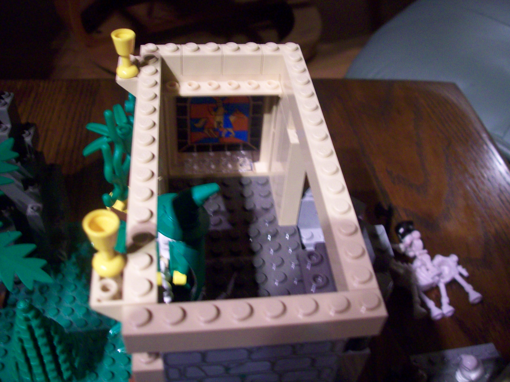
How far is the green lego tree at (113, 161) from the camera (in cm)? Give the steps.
Edges: (116, 104), (108, 207)
Actual size ≈ 4.5 cm
Size in pixels = √((116 - 108)² + (207 - 104)²) = 103 px
Focal length ≈ 530 px
Distance from the camera = focal length × actual size / size in pixels = 530 × 4.5 / 103 = 23.2 cm
